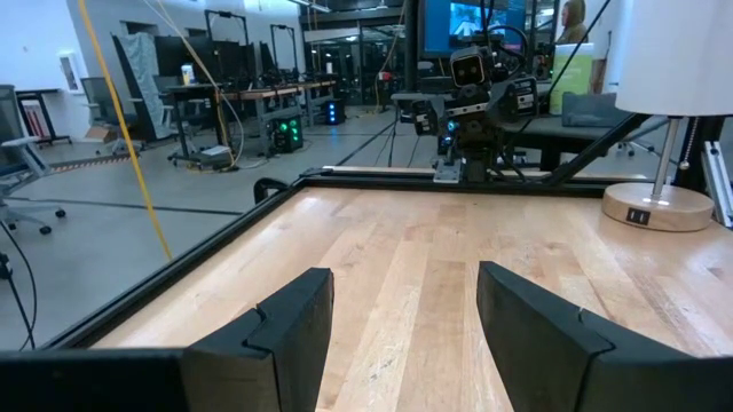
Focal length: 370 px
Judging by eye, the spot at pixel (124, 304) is three hundred ninety-four millimetres from the camera.
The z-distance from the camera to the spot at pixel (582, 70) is one thousand one hundred sixty-five millimetres.
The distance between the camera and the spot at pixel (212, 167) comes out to four thousand four hundred fifty-eight millimetres.
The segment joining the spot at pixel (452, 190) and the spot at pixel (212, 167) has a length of four thousand two hundred seventy-six millimetres.
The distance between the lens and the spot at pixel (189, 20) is five thousand thirty-one millimetres.
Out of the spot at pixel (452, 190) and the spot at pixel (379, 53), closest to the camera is the spot at pixel (452, 190).
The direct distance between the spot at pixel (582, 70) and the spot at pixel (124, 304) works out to one thousand three hundred thirty millimetres.
